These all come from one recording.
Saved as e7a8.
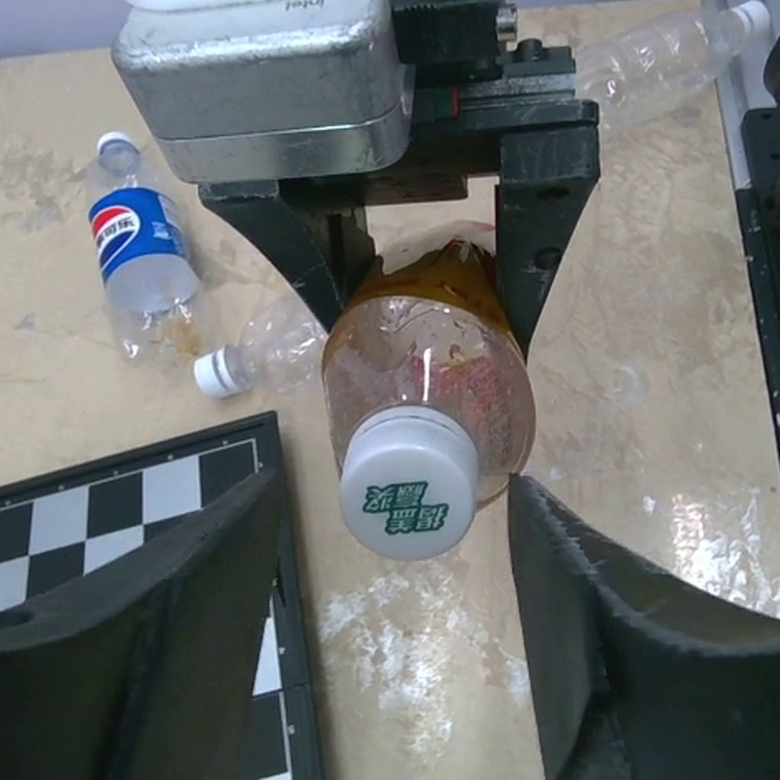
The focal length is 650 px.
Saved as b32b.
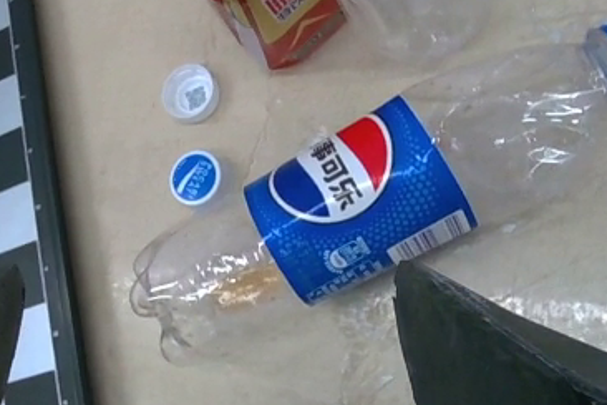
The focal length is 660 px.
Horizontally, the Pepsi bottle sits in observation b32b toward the right.
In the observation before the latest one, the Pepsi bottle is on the left.
